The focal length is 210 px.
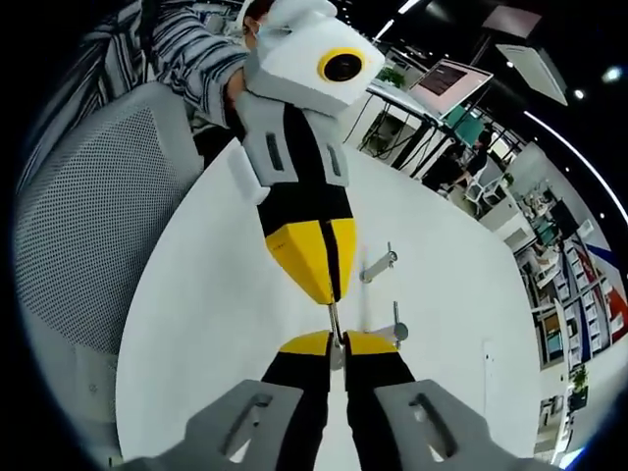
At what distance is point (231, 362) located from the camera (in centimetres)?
15.7

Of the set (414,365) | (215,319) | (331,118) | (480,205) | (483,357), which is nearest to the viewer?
(331,118)

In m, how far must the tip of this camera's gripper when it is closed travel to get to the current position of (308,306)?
0.10

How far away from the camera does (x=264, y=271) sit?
22.6 cm

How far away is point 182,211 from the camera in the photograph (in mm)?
216

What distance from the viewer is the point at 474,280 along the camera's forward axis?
40.3 cm

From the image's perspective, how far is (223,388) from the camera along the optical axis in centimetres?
13.8

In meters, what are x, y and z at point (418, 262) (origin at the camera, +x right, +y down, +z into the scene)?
(0.163, 0.040, 0.344)

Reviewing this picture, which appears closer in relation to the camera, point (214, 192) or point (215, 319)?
point (215, 319)

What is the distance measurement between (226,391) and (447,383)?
0.31 meters

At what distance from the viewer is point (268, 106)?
0.10 metres

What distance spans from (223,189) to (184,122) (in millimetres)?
124

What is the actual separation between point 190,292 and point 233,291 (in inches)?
1.85

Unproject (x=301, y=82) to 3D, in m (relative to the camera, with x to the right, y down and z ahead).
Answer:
(-0.015, -0.091, 0.094)

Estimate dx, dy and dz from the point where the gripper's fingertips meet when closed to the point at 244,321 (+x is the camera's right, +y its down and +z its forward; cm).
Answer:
(-8.7, 2.0, 6.0)

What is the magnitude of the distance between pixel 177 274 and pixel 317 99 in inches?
8.28

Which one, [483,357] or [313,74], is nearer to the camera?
[313,74]

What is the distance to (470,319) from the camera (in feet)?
1.06

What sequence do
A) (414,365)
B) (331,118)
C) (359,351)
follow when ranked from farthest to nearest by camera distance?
1. (414,365)
2. (331,118)
3. (359,351)

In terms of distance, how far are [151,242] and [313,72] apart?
26.5 centimetres

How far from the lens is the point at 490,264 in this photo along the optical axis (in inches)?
19.62

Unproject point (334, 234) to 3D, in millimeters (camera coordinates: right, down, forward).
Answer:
(4, -3, 117)

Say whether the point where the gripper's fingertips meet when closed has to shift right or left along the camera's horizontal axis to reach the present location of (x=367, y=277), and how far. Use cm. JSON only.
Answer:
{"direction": "right", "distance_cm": 4.9}

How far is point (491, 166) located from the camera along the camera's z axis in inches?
71.39

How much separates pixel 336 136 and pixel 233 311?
18.6cm

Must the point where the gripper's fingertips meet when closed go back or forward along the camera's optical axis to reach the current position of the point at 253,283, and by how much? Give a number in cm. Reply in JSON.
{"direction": "forward", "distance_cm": 8.7}
